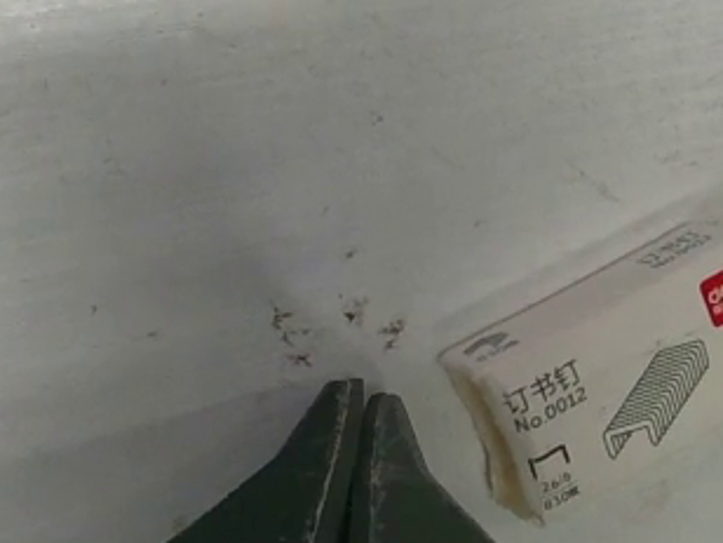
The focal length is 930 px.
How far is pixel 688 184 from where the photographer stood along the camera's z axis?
16.3 cm

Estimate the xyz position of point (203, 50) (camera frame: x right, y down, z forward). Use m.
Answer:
(-0.022, -0.031, 0.133)

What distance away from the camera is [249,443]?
14.8cm

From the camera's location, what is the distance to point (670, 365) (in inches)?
5.79

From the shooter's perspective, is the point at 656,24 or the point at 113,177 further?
the point at 656,24

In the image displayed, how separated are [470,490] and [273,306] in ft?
0.164

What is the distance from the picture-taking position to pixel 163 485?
14.5 cm

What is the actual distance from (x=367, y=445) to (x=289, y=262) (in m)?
0.040

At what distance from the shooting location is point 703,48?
0.158m

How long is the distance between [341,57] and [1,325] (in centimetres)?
6.3

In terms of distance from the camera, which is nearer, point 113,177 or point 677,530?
point 113,177

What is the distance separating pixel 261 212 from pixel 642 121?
6.7 centimetres

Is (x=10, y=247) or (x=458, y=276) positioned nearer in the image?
(x=10, y=247)

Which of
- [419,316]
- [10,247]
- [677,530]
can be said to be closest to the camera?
[10,247]

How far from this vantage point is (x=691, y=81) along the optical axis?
0.520 ft

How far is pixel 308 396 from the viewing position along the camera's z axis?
0.149 meters

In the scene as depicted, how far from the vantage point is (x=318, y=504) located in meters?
0.094

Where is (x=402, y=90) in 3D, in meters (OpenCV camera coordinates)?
(0.006, -0.028, 0.143)

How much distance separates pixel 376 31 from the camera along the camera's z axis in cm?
14.0

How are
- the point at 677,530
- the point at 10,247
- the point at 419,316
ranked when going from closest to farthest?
the point at 10,247 < the point at 419,316 < the point at 677,530

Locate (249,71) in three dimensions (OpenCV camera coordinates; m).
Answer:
(-0.016, -0.029, 0.136)

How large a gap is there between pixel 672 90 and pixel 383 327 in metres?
0.064

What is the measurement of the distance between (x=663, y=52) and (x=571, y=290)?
0.141 feet
